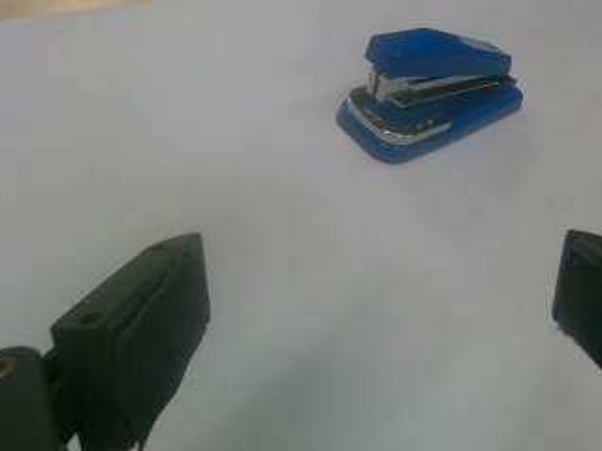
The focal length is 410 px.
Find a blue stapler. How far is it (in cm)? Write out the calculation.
Pixel: (441, 89)
Opposite edges: (340, 122), (497, 49)
Apparent size = √((497 − 340)² + (122 − 49)²) = 173 px
True size ≈ 11.0 cm
Distance = focal length × true size / apparent size = 410 × 11.0 / 173 = 26.1 cm
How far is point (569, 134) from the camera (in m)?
0.281
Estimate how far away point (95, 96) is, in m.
0.242
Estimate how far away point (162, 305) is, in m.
0.073
